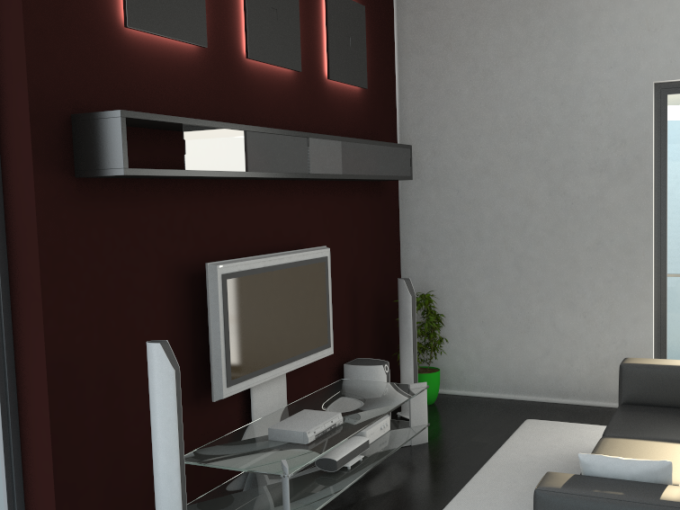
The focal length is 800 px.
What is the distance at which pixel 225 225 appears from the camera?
4.99 m

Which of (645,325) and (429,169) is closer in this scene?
(645,325)

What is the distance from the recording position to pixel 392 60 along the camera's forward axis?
7.31 m

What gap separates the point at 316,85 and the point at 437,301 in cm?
242

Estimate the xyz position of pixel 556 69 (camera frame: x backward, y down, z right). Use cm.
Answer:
(-671, -157, 183)

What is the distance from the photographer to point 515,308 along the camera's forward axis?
23.0 ft

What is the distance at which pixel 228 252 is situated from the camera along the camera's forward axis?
5.02 m

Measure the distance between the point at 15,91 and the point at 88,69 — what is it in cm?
41

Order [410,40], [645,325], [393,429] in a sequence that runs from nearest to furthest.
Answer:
[393,429], [645,325], [410,40]

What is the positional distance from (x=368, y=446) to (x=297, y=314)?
1002 millimetres

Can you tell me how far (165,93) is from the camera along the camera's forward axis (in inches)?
176

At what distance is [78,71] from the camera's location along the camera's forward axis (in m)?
3.92

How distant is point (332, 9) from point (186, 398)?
3198mm

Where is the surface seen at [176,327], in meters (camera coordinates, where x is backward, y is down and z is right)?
(-4.57, 0.42, -0.93)

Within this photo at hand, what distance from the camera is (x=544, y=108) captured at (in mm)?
6772

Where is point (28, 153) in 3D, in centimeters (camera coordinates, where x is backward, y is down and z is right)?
(-368, -46, -141)

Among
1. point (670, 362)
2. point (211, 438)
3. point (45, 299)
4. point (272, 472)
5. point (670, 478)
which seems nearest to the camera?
point (670, 478)

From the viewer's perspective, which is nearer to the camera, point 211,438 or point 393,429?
point 211,438

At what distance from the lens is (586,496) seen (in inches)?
121

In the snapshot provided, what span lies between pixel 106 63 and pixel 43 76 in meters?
0.42

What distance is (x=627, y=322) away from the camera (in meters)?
6.60

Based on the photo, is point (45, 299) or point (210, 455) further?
point (210, 455)

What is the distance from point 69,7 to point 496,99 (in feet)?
13.4
